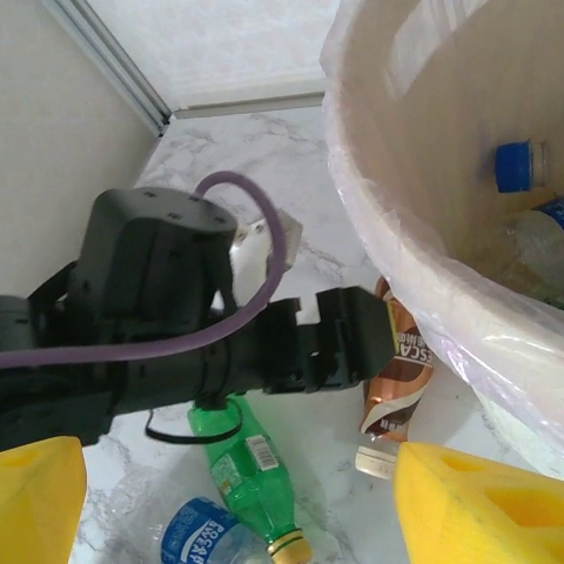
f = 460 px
The estimated depth of the bin from the camera is 0.231 meters.
Physically, the blue cap is about 0.029 meters in length.
The depth of the blue cap is 0.276 meters.
